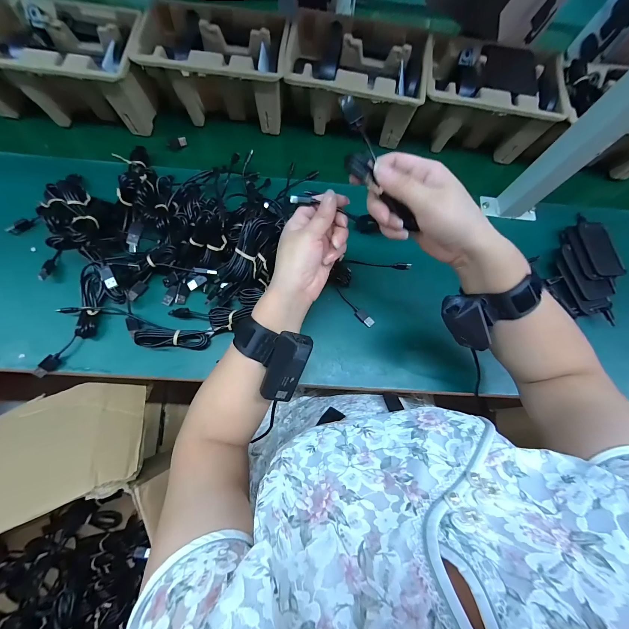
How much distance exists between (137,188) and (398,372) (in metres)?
0.438

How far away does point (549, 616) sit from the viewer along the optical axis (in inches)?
4.96

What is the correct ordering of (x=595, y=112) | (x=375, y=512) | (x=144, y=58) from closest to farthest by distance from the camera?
(x=375, y=512), (x=595, y=112), (x=144, y=58)

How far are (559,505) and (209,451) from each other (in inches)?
10.82

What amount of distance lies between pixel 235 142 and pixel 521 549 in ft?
2.215

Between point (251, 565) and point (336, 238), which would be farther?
point (336, 238)

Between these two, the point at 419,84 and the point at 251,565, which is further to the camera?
the point at 419,84

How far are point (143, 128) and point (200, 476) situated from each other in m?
0.567

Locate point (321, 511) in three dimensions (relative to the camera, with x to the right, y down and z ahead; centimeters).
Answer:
(0.5, 13.4, 18.8)

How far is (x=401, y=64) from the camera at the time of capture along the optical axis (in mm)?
451

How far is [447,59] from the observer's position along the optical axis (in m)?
0.477

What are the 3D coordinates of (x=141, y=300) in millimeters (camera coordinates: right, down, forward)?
(-256, -20, 409)

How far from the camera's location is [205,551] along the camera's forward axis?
0.611 feet

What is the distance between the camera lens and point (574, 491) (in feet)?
0.604

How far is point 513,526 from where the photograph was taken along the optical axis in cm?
17.0

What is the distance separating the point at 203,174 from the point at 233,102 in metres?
0.167

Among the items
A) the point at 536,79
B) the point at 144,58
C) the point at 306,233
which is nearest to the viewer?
the point at 306,233

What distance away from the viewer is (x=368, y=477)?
0.208 meters

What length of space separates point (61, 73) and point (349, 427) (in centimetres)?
60.0

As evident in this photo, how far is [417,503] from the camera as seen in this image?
0.605ft

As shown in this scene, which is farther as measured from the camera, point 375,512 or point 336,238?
point 336,238

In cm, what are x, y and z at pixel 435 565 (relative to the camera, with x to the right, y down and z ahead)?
(6.4, 13.3, 14.7)

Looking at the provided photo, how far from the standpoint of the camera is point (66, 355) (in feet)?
1.239
